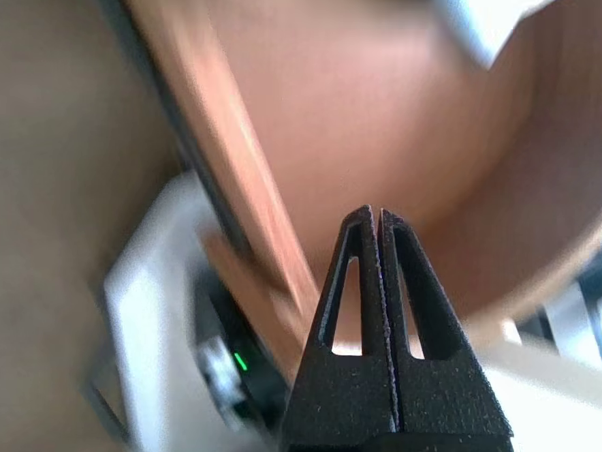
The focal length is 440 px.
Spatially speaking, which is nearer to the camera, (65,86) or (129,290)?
(129,290)

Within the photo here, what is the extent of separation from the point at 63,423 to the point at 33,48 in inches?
25.91

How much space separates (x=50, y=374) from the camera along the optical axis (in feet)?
2.653

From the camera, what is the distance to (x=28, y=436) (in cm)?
83.7

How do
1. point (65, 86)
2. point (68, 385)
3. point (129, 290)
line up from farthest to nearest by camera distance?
1. point (68, 385)
2. point (65, 86)
3. point (129, 290)

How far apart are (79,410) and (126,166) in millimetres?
486

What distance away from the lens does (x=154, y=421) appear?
612mm

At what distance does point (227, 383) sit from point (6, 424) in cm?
42.9

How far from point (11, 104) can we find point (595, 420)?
0.742 metres

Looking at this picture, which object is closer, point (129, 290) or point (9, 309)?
point (129, 290)

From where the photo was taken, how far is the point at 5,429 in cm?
81.2

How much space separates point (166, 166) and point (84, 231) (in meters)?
0.165

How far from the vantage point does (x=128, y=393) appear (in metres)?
0.587

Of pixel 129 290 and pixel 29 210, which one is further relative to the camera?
pixel 29 210

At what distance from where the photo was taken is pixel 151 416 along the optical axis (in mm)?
608

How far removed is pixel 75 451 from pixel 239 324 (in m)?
0.506

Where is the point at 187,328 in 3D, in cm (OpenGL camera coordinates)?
(-14.2, -13.0, -57.2)

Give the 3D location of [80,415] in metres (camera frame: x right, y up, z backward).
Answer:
(-0.418, -0.362, -0.869)

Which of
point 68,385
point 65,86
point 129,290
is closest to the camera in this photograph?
point 129,290

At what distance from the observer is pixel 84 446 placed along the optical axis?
0.898m

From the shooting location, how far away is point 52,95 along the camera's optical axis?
647 mm

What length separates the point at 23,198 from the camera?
679 mm

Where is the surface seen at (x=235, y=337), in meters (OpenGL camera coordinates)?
(-0.097, -0.169, -0.682)
